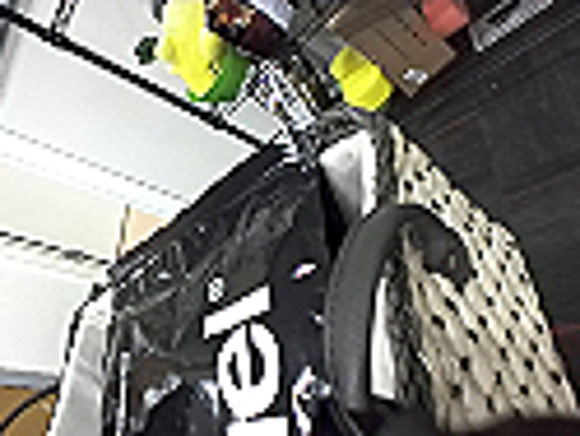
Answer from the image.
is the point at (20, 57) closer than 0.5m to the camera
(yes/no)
No.
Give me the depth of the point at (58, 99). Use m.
Roughly 1.499m from the viewpoint.
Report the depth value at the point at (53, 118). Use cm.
That's 157.4cm.
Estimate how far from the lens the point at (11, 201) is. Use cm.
Depth: 256.6cm.
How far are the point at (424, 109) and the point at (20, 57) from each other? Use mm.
Looks like 1323mm.
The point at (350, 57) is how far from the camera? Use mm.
About 1160mm from the camera.
